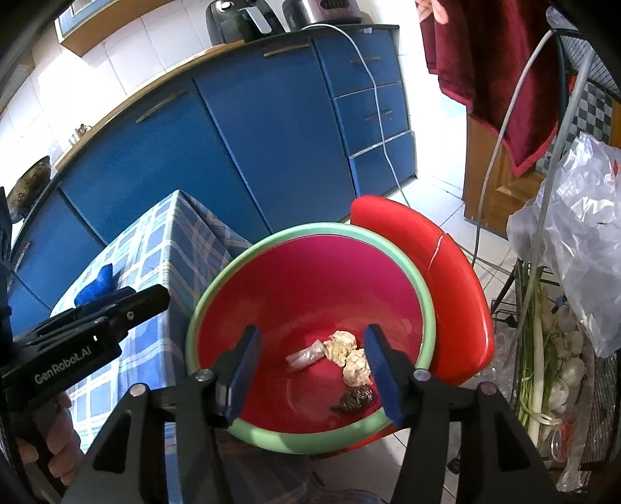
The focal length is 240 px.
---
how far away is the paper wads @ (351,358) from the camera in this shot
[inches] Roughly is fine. About 15 inches.
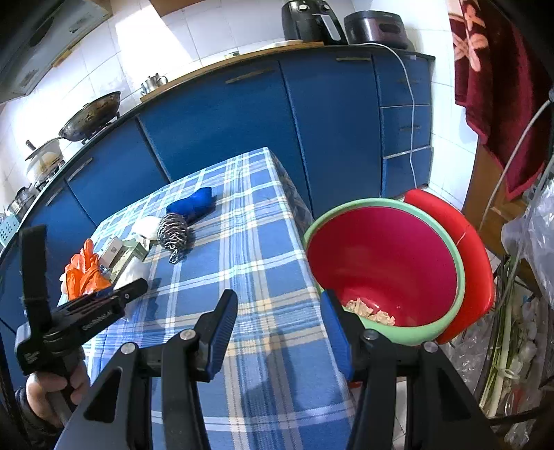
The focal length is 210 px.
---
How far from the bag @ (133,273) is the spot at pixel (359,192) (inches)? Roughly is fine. About 37 inches.
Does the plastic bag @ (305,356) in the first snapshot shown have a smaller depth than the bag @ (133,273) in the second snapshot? No.
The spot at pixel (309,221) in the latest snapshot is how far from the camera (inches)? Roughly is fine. About 24 inches.
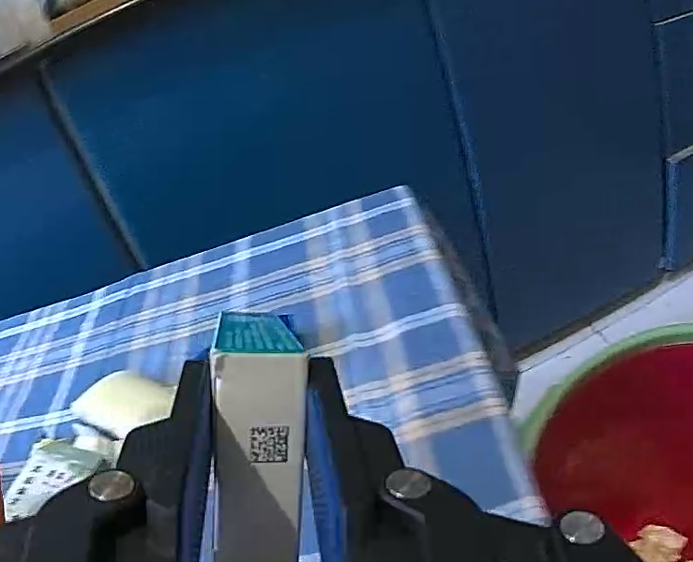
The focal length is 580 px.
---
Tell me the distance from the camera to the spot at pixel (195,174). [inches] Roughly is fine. About 27 inches.
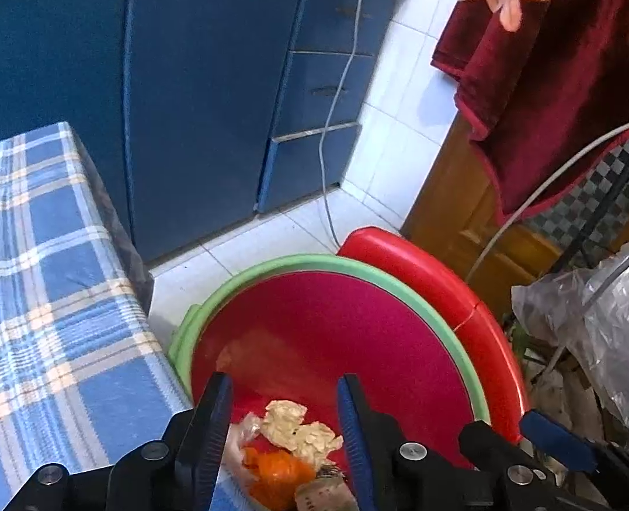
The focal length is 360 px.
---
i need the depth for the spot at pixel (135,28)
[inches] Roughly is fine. About 17 inches.
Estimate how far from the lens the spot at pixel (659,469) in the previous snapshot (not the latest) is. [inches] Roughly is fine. About 16 inches.
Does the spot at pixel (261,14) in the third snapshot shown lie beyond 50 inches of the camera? No.
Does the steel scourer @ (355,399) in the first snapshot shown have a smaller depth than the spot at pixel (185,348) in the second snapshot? No.
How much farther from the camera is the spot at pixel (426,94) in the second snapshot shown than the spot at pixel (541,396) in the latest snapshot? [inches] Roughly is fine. 6 inches.
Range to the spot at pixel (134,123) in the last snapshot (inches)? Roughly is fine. About 22 inches.
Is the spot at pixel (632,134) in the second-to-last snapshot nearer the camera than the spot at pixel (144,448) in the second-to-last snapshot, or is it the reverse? The spot at pixel (144,448) in the second-to-last snapshot.
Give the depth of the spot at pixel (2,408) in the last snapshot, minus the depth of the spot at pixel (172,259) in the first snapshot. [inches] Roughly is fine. -6 inches.
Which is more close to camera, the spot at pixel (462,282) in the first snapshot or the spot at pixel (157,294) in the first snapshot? The spot at pixel (157,294) in the first snapshot.
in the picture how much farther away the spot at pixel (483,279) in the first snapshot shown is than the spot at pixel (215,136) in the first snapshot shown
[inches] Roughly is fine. About 4 inches.
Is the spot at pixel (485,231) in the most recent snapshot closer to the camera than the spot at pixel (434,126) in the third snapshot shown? No.
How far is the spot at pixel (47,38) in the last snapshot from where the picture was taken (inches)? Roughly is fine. About 13 inches.
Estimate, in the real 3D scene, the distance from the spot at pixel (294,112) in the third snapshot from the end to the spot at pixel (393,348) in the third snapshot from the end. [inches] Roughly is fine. About 28 inches.
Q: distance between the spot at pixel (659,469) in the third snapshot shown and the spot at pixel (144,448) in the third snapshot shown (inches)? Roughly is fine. About 18 inches.
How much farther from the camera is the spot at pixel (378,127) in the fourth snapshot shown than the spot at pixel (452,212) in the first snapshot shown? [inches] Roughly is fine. 9 inches.
